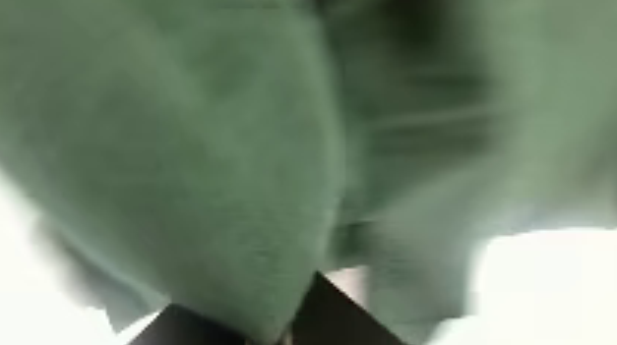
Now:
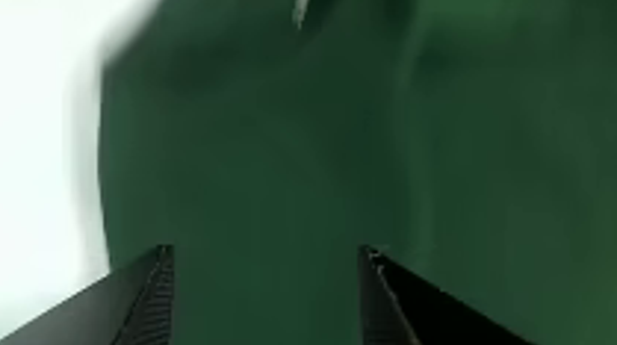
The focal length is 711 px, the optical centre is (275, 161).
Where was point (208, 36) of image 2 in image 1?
out of view
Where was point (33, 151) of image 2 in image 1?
out of view
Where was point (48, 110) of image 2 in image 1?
out of view
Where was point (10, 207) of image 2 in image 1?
out of view
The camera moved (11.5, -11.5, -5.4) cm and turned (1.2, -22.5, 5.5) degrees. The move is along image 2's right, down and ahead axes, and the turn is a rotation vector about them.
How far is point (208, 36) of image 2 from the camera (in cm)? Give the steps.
In image 1: out of view, so can't triangulate
Estimated depth ≈ 26.9 cm
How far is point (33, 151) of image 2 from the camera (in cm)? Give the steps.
In image 1: out of view, so can't triangulate
Estimated depth ≈ 25.9 cm
